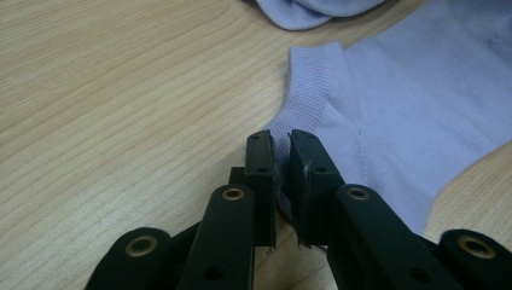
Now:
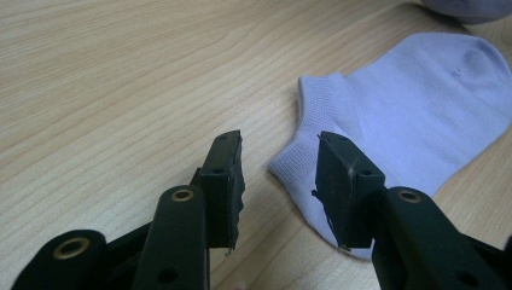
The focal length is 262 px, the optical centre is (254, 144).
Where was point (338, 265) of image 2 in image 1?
hidden
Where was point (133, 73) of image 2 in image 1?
[124, 55]
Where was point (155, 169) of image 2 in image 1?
[139, 159]
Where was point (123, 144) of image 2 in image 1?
[109, 131]
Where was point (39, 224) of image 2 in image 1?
[17, 216]
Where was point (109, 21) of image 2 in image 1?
[103, 0]
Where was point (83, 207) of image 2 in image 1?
[63, 199]
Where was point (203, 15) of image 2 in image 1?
out of view
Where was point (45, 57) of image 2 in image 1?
[36, 41]
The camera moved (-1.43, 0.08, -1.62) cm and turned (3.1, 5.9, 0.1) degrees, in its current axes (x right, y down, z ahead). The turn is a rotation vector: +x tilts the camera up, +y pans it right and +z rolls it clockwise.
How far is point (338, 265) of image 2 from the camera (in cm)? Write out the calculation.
Same point in image 1: hidden, so can't triangulate
Depth ≈ 11.0 cm
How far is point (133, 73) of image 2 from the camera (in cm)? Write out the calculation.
Same point in image 1: (124, 55)
Lens distortion: small
Without the rotation = (124, 55) rotated by (-3.1, -5.9, -0.1) degrees = (91, 66)
Shift in x = 91 - 133 = -42 px
Pixels from centre = 91 - 254 = -163 px
Depth = (focal length * move right - pixels from centre * move ahead) / shift = (262 * (-1.43) - (-163) * (-1.62)) / (-42) = (-374.66 - 264.06) / (-42) = -638.72 / (-42) = 15.2 cm
